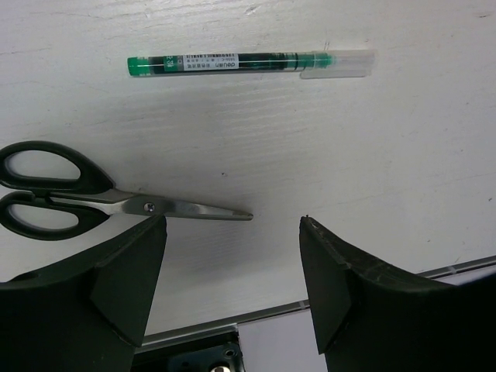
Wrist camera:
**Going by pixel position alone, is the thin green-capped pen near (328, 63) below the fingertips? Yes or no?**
no

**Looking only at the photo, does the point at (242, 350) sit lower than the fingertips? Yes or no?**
yes

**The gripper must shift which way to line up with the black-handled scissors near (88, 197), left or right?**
left

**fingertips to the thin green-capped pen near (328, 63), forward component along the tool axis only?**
approx. 8.5 centimeters

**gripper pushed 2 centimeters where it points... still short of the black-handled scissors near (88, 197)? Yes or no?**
yes

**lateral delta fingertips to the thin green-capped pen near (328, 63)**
right by 5.4 centimeters

